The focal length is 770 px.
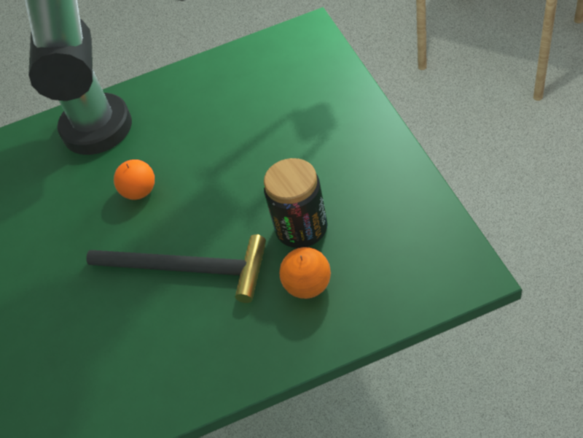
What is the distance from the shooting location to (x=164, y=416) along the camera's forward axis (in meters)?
1.082

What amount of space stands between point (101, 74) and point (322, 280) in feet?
6.009

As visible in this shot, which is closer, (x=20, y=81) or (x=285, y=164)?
(x=285, y=164)

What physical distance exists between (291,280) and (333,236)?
14.1 centimetres

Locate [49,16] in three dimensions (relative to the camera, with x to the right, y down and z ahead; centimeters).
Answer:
(-38.2, -31.9, 120.7)

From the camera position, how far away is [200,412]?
3.536 feet

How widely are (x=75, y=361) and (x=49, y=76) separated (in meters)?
0.474

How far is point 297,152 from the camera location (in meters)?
1.346

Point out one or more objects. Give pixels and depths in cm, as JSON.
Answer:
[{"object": "jar", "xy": [295, 203], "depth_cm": 113.2}, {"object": "hammer", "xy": [192, 264], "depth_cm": 120.5}]

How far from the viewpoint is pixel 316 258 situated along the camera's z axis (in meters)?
1.126

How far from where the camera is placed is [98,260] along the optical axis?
1.242m

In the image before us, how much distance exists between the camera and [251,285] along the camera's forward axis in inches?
45.93

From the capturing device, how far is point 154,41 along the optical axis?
2.769m

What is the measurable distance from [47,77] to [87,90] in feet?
0.224

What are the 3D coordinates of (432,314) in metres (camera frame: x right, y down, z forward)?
(0.205, 0.139, 1.115)

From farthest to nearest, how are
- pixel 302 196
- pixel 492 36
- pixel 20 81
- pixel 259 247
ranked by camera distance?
pixel 20 81 → pixel 492 36 → pixel 259 247 → pixel 302 196

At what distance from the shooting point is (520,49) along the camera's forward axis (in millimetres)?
2460

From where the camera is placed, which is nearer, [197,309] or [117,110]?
[197,309]
